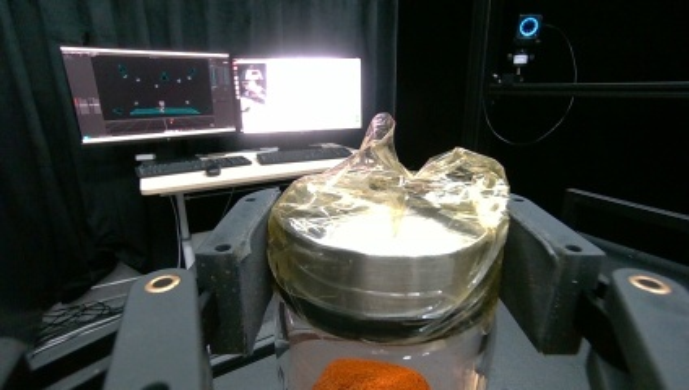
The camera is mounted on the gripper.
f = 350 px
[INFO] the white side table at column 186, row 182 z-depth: 134.6 centimeters.
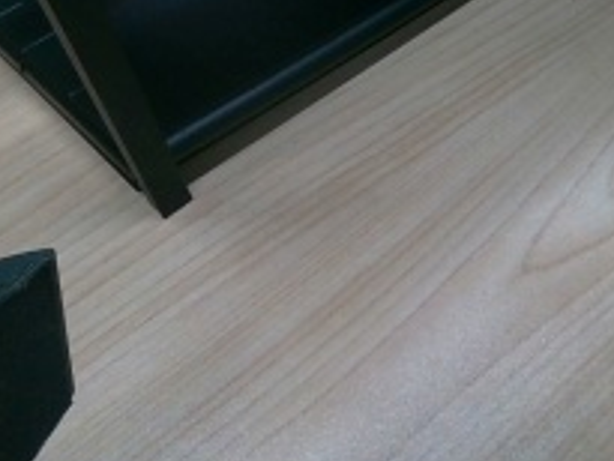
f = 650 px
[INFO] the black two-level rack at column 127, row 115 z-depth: 11.9 centimeters.
